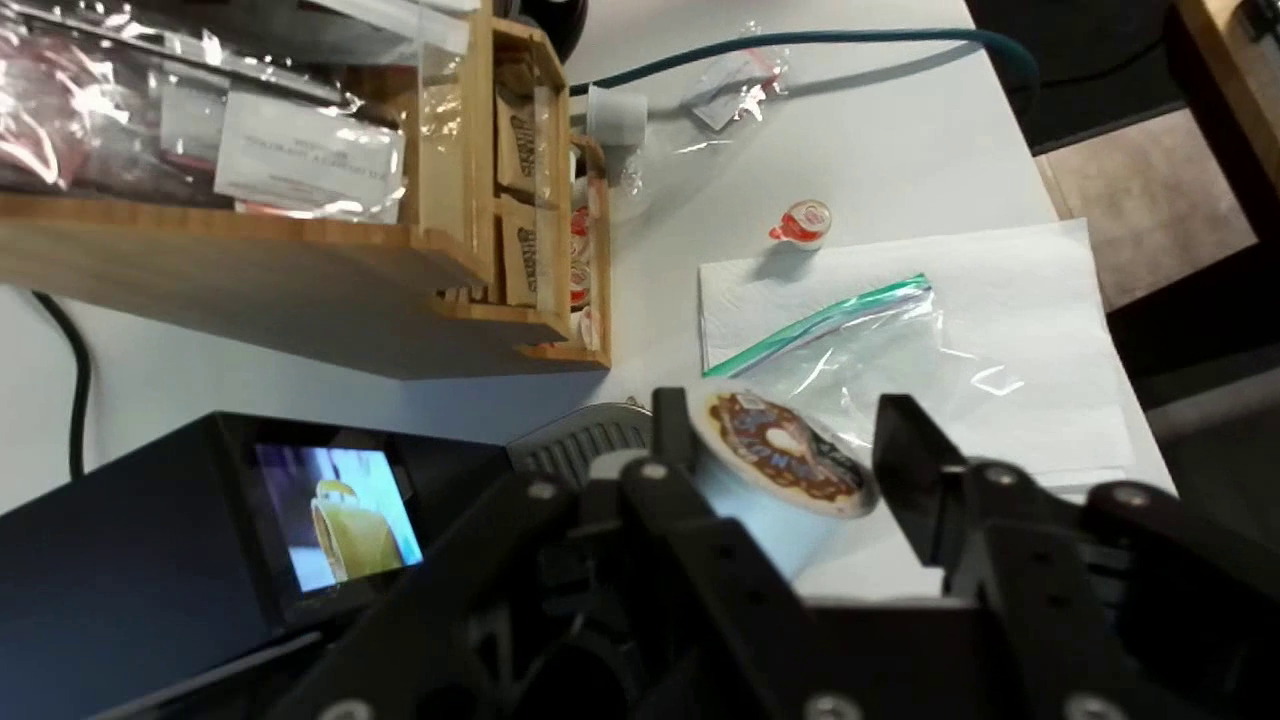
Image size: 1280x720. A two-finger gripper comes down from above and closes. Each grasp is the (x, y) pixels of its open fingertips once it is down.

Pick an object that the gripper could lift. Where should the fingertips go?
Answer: [[758, 223], [842, 231]]

